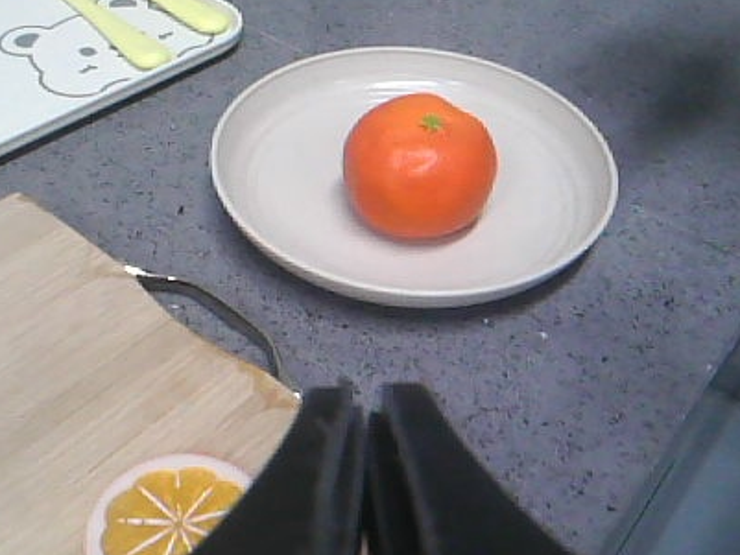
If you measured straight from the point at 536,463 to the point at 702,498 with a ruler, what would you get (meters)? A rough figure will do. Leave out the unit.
1.10
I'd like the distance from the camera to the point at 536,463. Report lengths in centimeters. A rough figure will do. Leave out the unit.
35
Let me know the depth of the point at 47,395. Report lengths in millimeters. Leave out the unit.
341
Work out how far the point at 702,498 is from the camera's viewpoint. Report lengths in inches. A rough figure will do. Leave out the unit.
53
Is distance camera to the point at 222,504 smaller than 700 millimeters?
yep
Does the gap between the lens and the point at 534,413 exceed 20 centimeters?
yep
